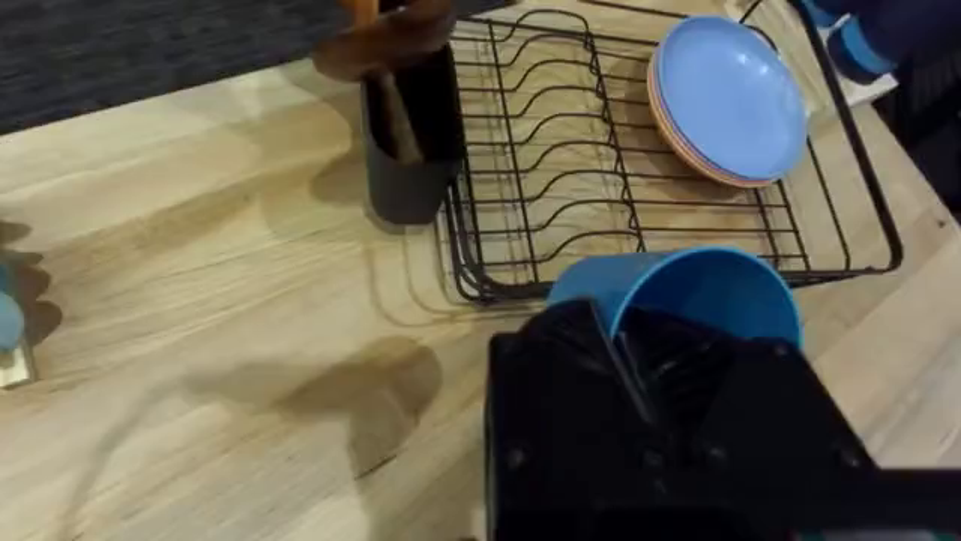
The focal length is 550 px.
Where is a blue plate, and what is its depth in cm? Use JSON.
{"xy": [729, 87], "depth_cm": 56.3}
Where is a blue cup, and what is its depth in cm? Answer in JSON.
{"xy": [732, 301], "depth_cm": 21.8}
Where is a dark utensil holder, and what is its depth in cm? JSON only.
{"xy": [409, 185], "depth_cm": 33.5}
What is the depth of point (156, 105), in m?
0.411
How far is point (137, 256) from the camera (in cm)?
37.1
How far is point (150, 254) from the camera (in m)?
0.373
